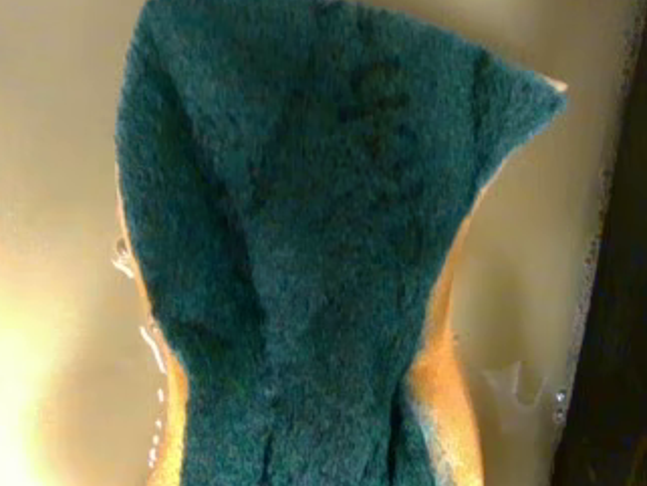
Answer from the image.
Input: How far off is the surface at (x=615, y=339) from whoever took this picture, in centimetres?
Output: 13.2
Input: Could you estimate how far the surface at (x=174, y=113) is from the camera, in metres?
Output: 0.099
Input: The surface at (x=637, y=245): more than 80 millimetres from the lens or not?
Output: yes
